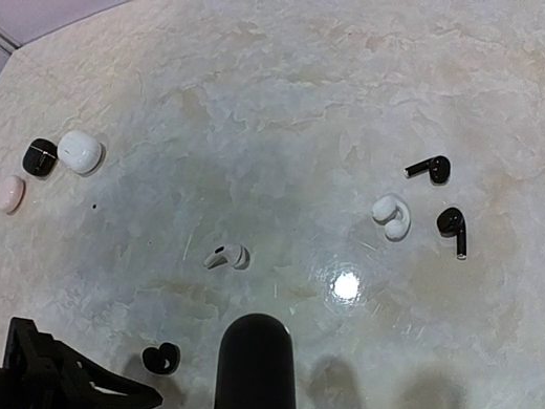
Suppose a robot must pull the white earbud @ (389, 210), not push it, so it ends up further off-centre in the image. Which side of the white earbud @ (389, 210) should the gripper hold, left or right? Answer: Right
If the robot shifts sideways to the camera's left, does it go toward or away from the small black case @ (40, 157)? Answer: Toward
